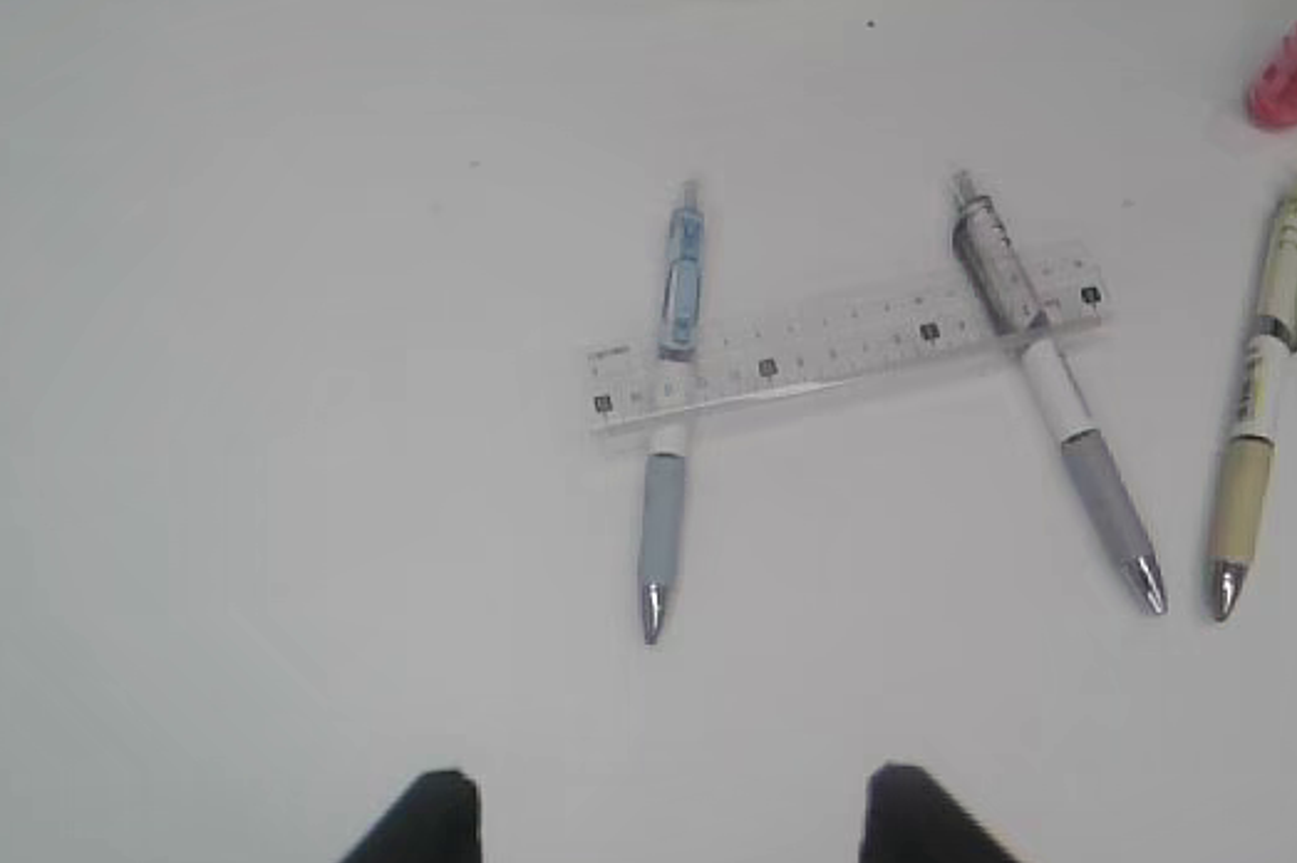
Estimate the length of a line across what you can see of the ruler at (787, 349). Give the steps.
Physical span ≈ 15.8 cm
Edge pixels: (586, 392), (1101, 284)
Span in pixels = sqrt((1101 - 586)^2 + (392 - 284)^2) = 526 px
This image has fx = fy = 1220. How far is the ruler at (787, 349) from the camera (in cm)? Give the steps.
Depth = focal length * physical span / span in pixels = 1220 * 15.8 / 526 = 36.6 cm
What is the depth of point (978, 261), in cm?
37.6
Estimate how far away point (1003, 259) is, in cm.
37.2
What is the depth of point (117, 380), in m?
0.38
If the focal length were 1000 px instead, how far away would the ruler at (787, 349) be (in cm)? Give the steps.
Depth = focal length * physical span / span in pixels = 1000 * 15.8 / 526 = 30.0 cm
